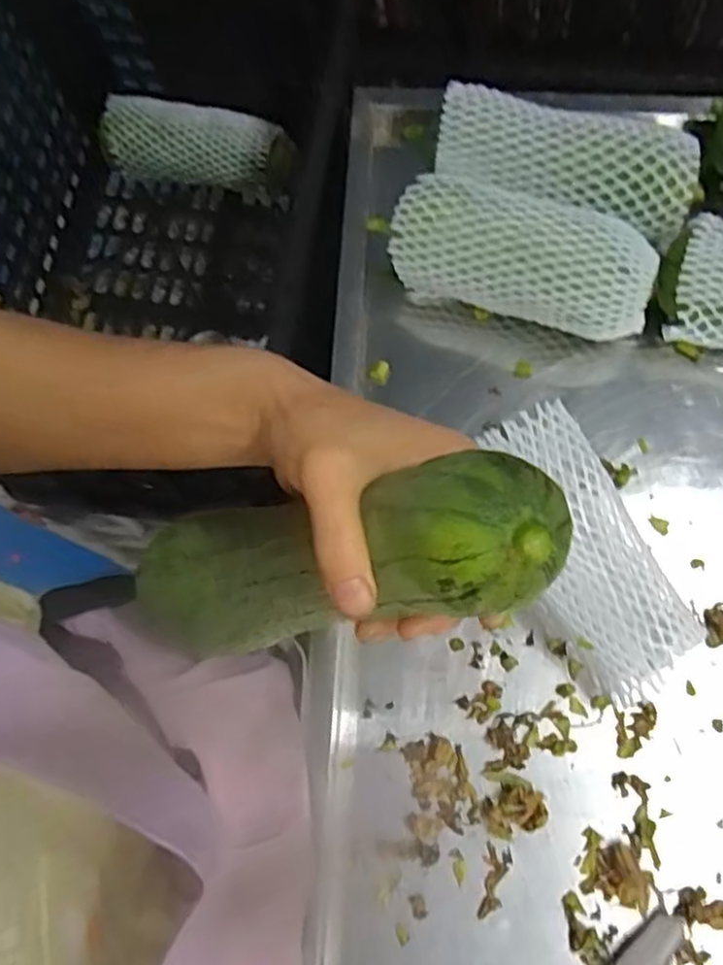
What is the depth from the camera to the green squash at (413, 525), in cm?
28.9
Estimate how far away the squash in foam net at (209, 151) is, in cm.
79.3
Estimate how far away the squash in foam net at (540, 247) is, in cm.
51.4
